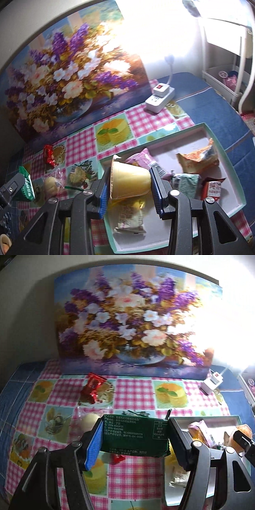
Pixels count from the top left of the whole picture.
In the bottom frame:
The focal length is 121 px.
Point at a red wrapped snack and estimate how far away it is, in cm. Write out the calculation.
Pixel: (92, 387)
Edge pixels: (86, 402), (98, 375)
Size in the image = √((98 − 86)² + (402 − 375)²) = 30 px
Real size ≈ 9.3 cm
Depth = focal length × real size / size in the image = 121 × 9.3 / 30 = 37.5 cm
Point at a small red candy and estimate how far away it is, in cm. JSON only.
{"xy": [118, 458], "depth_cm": 25.1}
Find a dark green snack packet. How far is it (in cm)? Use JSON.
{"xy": [134, 436], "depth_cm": 10.8}
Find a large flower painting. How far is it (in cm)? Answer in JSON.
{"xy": [132, 329], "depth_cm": 34.5}
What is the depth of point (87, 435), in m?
0.082
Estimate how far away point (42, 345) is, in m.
0.446
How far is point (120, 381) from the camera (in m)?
0.422
